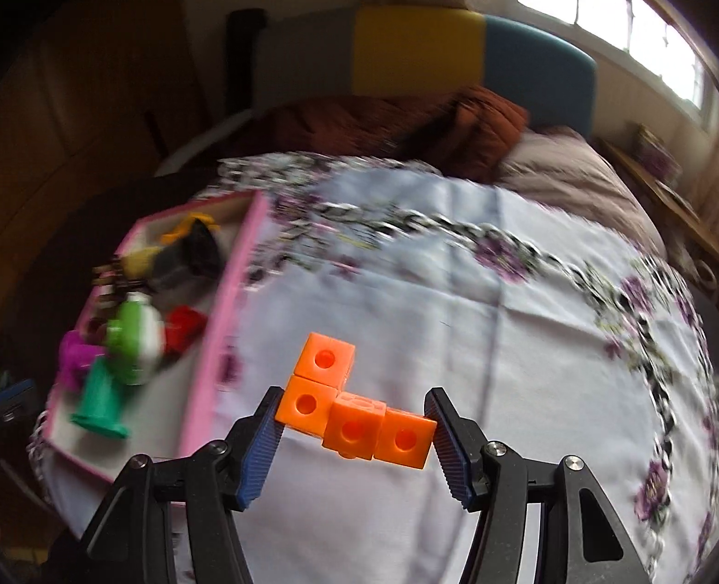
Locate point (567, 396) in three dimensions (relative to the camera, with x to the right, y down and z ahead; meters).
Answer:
(0.163, 0.077, 0.166)

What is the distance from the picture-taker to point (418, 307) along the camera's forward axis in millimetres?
219

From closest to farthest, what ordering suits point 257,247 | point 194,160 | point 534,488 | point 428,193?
point 534,488
point 257,247
point 428,193
point 194,160

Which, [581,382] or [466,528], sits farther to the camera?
[581,382]

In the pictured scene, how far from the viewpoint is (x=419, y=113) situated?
53.6cm

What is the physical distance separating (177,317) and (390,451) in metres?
0.193

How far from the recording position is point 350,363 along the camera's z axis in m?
0.111

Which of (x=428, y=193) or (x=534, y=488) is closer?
(x=534, y=488)

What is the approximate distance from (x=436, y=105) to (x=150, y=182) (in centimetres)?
66.3

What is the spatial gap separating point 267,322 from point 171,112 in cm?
135.8

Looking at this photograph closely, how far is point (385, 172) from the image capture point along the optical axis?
0.362 meters

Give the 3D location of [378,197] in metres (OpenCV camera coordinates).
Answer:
(0.022, -0.110, 0.317)

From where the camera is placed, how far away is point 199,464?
0.198ft

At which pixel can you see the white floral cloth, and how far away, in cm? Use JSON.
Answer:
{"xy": [496, 355], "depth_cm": 19.1}

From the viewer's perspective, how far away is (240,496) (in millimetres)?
57

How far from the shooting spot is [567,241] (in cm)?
27.8

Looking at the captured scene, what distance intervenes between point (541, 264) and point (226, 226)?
1.135ft

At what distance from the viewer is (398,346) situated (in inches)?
7.80
